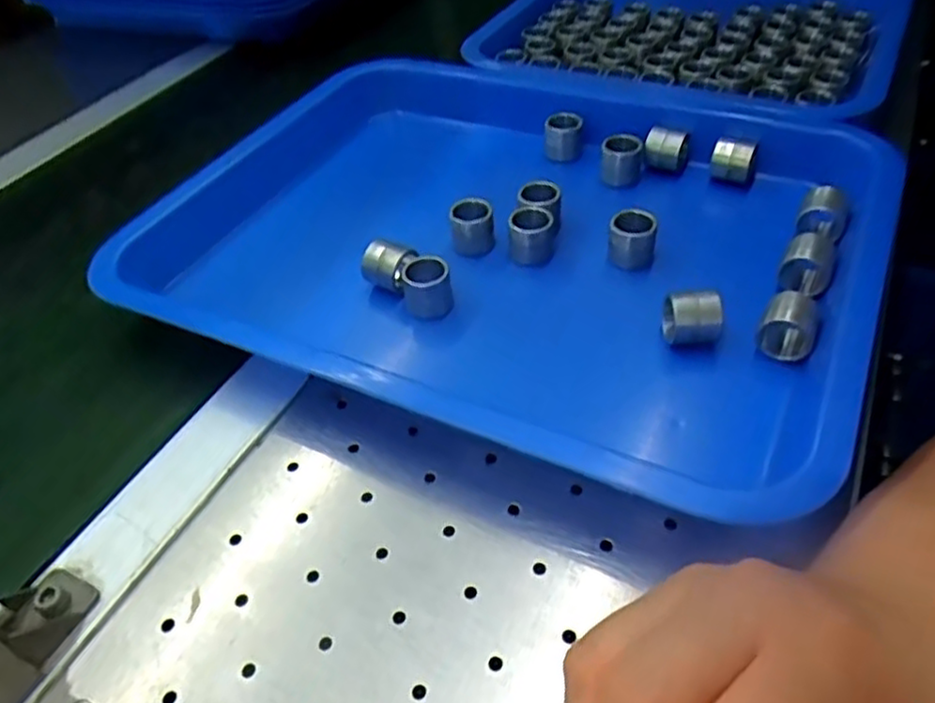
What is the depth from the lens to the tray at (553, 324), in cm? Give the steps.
Opposite edges: (96, 252), (867, 391)
Real size across the line of sight ≈ 45.1 cm
Apparent size = √((867 − 96)² + (391 − 252)²) = 783 px
Focal length ≈ 710 px
Depth = focal length × real size / apparent size = 710 × 45.1 / 783 = 40.9 cm
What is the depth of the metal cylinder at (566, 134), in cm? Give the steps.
Opposite edges: (563, 111), (563, 162)
Real size across the line of sight ≈ 3.5 cm
Apparent size = 162 − 111 = 51 px
Depth = focal length × real size / apparent size = 710 × 3.5 / 51 = 48.7 cm
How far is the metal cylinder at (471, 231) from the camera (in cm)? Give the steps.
Opposite edges: (471, 197), (471, 257)
Real size across the line of sight ≈ 3.5 cm
Apparent size = 257 − 197 = 60 px
Depth = focal length × real size / apparent size = 710 × 3.5 / 60 = 41.4 cm
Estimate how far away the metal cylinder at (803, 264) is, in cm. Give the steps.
Opposite edges: (808, 232), (808, 295)
Real size across the line of sight ≈ 3.3 cm
Apparent size = 295 − 232 = 63 px
Depth = focal length × real size / apparent size = 710 × 3.3 / 63 = 37.2 cm
